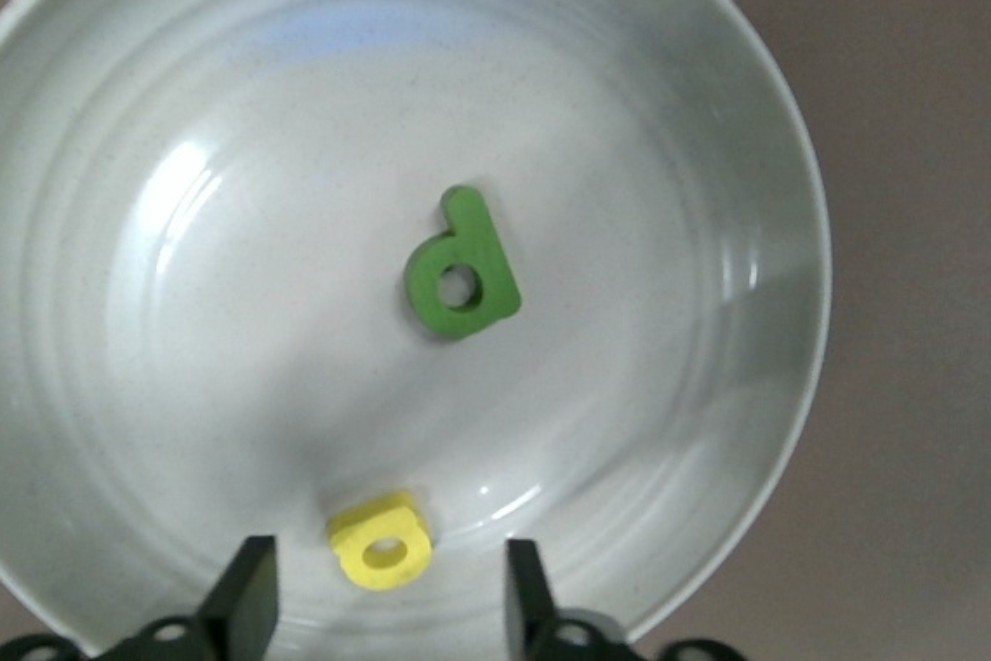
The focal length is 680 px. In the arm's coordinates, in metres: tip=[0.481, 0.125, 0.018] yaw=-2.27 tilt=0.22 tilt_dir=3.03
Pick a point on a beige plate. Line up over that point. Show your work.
Beige plate: pixel (35, 482)
Spot straight below the gripper: (390, 537)
Offset right in the picture ≈ -0.081 m
Offset up in the picture ≈ 0.029 m
Picture right, in the arm's axes = (cos(yaw), sin(yaw)) = (cos(-2.27), sin(-2.27)) = (-0.644, -0.765)
Picture up, in the arm's axes = (-sin(yaw), cos(yaw)) = (0.765, -0.644)
Move = offset right × picture right + offset up × picture up = -0.081 × (-0.644, -0.765) + 0.029 × (0.765, -0.644) = (0.074, 0.043) m
Goal = tip + move = (0.481, 0.125) + (0.074, 0.043) = (0.555, 0.168) m
Length of the move = √(0.074² + 0.043²) = 0.086 m
Lined up to begin with (within 0.02 m)? 0.086 ≥ 0.02, so no
